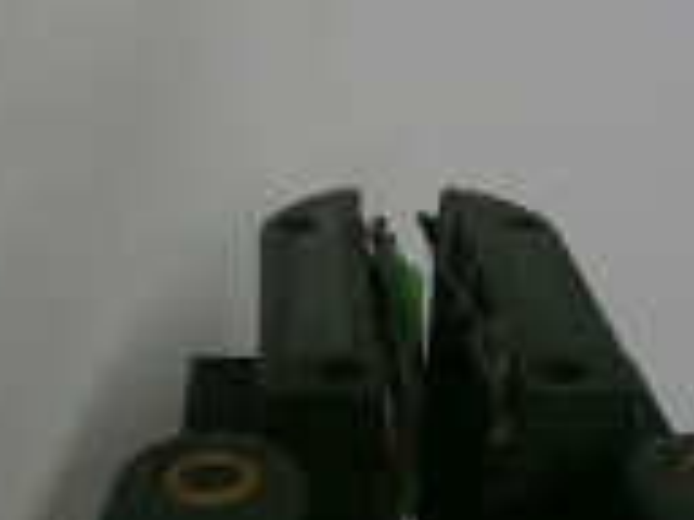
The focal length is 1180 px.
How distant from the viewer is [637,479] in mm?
72

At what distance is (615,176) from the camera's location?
0.138m

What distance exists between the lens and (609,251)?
0.134 m

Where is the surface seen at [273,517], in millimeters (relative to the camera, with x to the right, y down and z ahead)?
(-4, 15, 67)

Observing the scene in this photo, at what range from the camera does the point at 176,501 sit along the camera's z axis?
0.069 metres

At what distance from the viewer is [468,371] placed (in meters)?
0.089

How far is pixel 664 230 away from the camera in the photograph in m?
0.136

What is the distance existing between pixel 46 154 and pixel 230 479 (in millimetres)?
68

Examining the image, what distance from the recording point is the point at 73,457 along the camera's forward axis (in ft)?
0.384

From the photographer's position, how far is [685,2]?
0.148 meters

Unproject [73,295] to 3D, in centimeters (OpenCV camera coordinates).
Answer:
(-2.9, 0.4, 12.3)

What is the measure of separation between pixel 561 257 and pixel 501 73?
5.0 centimetres

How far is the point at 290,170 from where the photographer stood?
0.132 metres

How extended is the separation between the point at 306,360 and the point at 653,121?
0.075m

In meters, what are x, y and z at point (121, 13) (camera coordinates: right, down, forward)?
(-0.026, -0.029, 0.136)

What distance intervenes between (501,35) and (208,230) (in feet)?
0.143

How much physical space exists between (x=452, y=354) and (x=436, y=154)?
47mm
